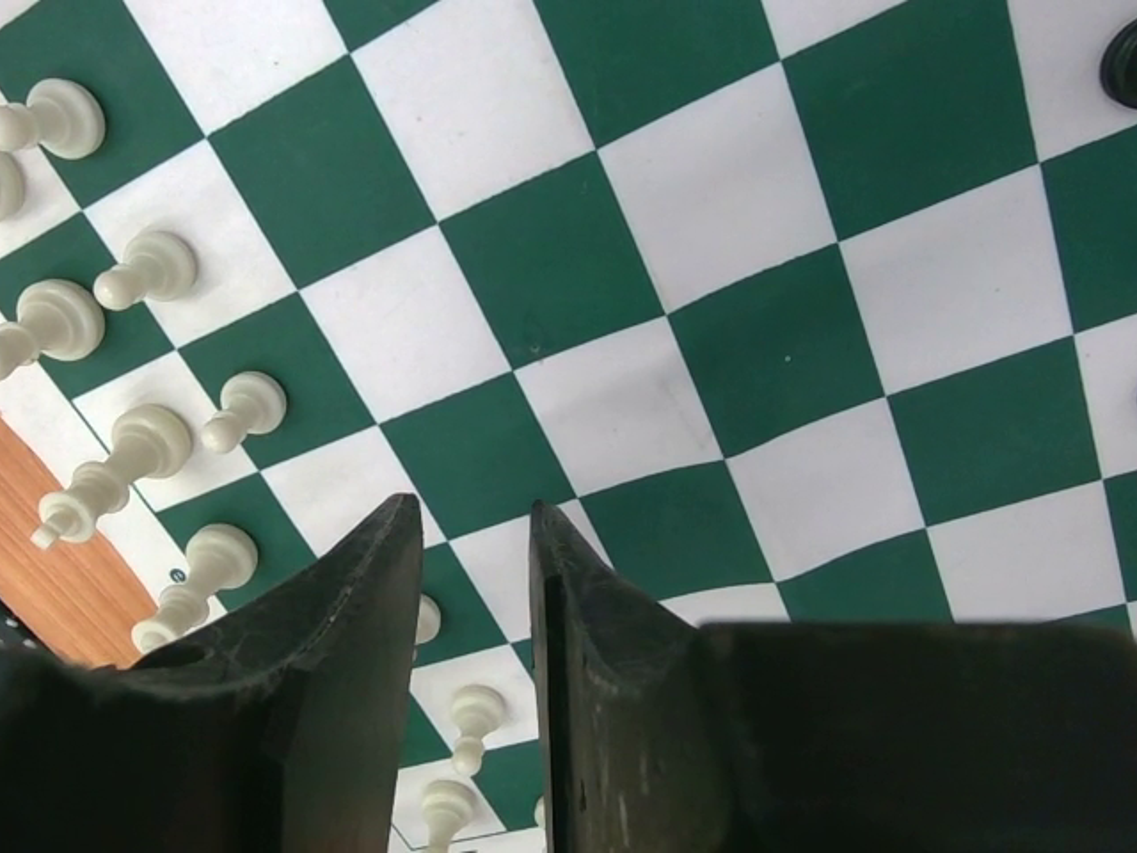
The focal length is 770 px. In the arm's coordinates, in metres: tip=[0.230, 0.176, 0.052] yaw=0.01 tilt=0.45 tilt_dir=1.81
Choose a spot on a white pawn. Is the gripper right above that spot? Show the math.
White pawn: pixel (57, 119)
Going straight down, the gripper lands at: (496, 429)
Offset right in the picture ≈ -0.088 m
Offset up in the picture ≈ 0.071 m
Picture right, in the arm's axes = (cos(yaw), sin(yaw)) = (cos(0.01), sin(0.01)) = (1.000, 0.010)
Picture up, in the arm's axes = (-sin(yaw), cos(yaw)) = (-0.010, 1.000)
Move = offset right × picture right + offset up × picture up = -0.088 × (1.000, 0.010) + 0.071 × (-0.010, 1.000) = (-0.089, 0.070) m
New position = tip + move = (0.230, 0.176) + (-0.089, 0.070) = (0.141, 0.246) m
Length of the move = √((-0.089)² + 0.070²) = 0.113 m
Lined up (within 0.02 m)? 0.113 ≥ 0.02, so no
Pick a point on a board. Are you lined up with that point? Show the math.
Board: pixel (684, 267)
Going straight down, the gripper lands at: (496, 429)
Offset right in the picture ≈ 0.041 m
Offset up in the picture ≈ 0.041 m
Picture right, in the arm's axes = (cos(yaw), sin(yaw)) = (cos(0.01), sin(0.01)) = (1.000, 0.010)
Picture up, in the arm's axes = (-sin(yaw), cos(yaw)) = (-0.010, 1.000)
Move = offset right × picture right + offset up × picture up = 0.041 × (1.000, 0.010) + 0.041 × (-0.010, 1.000) = (0.041, 0.041) m
New position = tip + move = (0.230, 0.176) + (0.041, 0.041) = (0.271, 0.217) m
Length of the move = √(0.041² + 0.041²) = 0.058 m
Lined up (within 0.02 m)? 0.058 ≥ 0.02, so no
